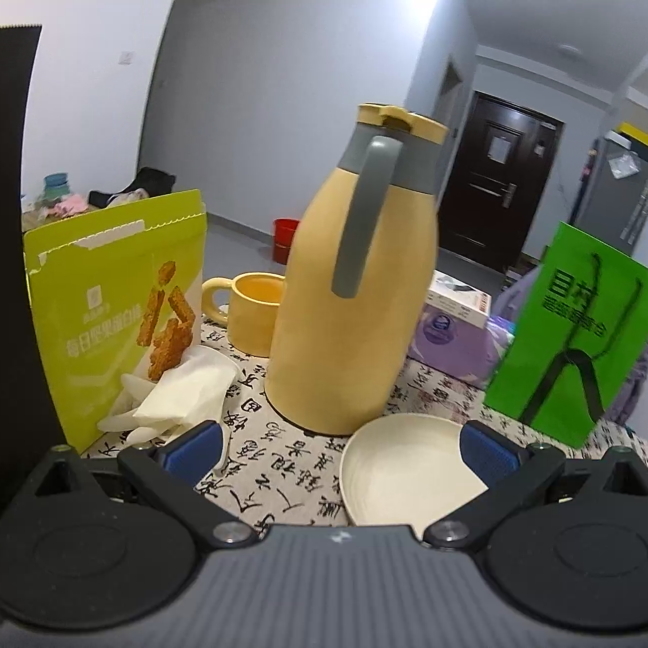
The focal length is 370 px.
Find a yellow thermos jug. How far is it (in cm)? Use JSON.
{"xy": [364, 246], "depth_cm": 25.0}
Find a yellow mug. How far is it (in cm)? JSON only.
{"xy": [245, 307], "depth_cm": 43.2}
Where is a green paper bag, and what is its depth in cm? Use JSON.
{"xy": [588, 316], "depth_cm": 39.0}
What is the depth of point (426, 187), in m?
0.29
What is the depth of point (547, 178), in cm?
372.7
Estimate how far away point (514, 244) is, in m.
4.20
